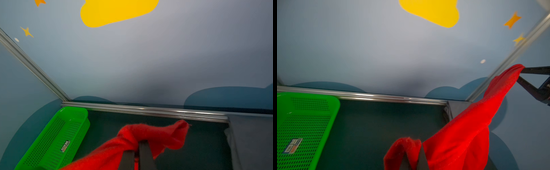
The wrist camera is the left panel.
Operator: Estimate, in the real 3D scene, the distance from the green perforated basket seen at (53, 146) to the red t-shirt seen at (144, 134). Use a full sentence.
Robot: Going straight from the green perforated basket seen at (53, 146) to the red t-shirt seen at (144, 134) covers 32.9 inches.
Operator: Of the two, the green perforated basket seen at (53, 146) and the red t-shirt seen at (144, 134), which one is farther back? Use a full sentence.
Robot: Looking at the green perforated basket seen at (53, 146) and the red t-shirt seen at (144, 134), the one further back is the green perforated basket.
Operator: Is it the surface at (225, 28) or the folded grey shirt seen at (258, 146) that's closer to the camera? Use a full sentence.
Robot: The surface at (225, 28) and the folded grey shirt seen at (258, 146) differ in depth, and the closer of them is the surface at (225, 28).
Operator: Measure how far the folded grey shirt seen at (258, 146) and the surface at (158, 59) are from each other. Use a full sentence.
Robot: Between the folded grey shirt seen at (258, 146) and the surface at (158, 59), the distance is 15.2 inches.
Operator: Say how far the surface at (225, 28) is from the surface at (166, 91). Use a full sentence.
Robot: A straight line from the surface at (225, 28) to the surface at (166, 91) would be 10.8 inches long.
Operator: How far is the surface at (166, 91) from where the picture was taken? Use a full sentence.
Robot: The surface at (166, 91) sits 19.0 inches from the camera.
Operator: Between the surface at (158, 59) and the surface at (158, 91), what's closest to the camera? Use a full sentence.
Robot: Of the two, the surface at (158, 59) and the surface at (158, 91), the one nearest the camera is the surface at (158, 59).
